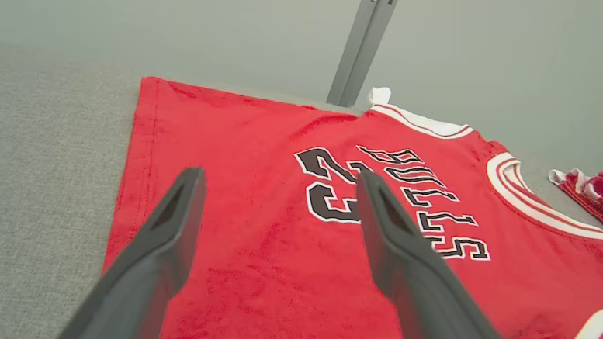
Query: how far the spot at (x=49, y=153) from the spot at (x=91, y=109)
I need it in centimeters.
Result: It's about 7.2 cm.
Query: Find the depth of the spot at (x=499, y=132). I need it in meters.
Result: About 0.934 m.
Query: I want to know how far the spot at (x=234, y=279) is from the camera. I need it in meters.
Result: About 0.218 m.
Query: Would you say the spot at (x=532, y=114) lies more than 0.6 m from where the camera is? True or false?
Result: true
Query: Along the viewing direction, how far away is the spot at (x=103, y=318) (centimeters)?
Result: The camera is 6.2 cm from the spot at (x=103, y=318).
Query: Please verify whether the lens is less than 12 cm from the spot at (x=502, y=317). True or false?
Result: false
